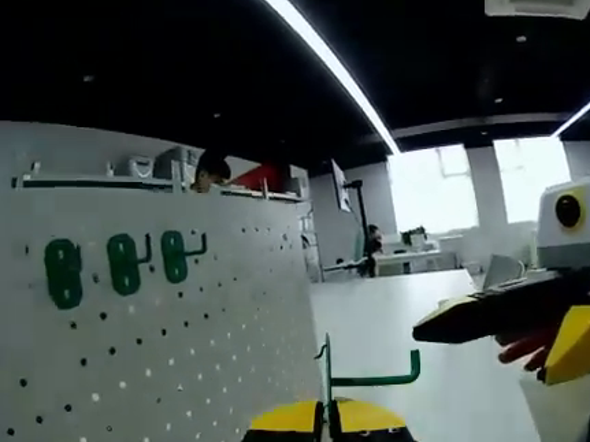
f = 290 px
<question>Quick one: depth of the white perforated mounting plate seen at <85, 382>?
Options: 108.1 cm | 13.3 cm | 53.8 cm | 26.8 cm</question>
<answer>13.3 cm</answer>
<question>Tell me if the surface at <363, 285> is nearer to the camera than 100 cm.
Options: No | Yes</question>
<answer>No</answer>
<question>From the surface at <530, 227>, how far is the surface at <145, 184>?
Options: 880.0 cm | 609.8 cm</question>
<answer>609.8 cm</answer>
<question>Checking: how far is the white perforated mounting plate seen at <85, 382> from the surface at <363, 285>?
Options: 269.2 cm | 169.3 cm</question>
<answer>169.3 cm</answer>
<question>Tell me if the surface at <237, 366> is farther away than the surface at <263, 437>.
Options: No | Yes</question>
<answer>Yes</answer>
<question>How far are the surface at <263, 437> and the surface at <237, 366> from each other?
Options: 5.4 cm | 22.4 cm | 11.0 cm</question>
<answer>22.4 cm</answer>
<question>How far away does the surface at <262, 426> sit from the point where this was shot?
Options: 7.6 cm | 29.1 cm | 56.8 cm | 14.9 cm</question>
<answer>7.6 cm</answer>
